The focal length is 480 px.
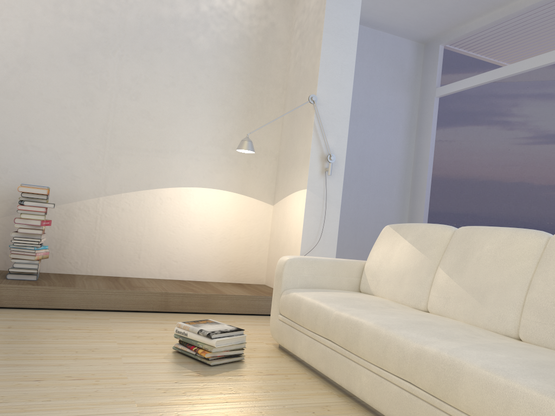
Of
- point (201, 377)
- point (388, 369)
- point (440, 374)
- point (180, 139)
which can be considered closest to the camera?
point (440, 374)

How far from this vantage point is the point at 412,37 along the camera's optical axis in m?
6.75

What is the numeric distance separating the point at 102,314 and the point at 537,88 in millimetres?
8921

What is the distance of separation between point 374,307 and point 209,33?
314cm

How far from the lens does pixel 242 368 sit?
247cm

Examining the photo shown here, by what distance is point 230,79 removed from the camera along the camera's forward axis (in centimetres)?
457

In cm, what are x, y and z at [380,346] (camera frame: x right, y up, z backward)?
(42, -57, -198)

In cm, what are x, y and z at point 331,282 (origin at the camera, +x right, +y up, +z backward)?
(35, -48, -312)

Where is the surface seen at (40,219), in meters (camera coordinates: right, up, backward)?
(-1.75, -0.09, -3.55)

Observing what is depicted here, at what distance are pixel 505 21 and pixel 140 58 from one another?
4.36 meters

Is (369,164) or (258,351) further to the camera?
(369,164)

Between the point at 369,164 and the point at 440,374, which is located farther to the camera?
the point at 369,164

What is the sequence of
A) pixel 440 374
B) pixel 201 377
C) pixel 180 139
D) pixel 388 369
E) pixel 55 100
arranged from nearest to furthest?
pixel 440 374 < pixel 388 369 < pixel 201 377 < pixel 55 100 < pixel 180 139

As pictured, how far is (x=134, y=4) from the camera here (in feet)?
13.9

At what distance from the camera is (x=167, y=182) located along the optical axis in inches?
171

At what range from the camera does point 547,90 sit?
9.01 meters

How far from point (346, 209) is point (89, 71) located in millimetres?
3659

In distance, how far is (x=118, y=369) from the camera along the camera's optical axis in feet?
7.40

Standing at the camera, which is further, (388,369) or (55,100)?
(55,100)

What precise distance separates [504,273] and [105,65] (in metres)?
3.52

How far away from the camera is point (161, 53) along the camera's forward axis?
4318 millimetres

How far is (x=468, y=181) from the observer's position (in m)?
9.51

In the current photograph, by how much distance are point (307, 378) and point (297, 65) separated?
3.11 metres
